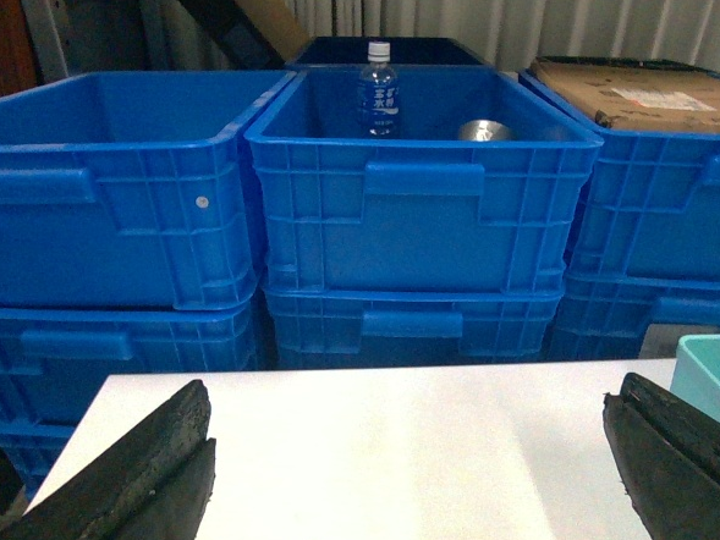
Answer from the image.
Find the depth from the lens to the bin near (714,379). 12.4 inches
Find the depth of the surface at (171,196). 16.4 inches
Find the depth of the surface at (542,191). 17.5 inches
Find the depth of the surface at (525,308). 19.9 inches
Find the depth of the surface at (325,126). 32.0 inches
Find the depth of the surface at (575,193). 17.6 inches
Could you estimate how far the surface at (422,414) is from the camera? 17.0 inches
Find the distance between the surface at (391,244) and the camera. 18.7 inches
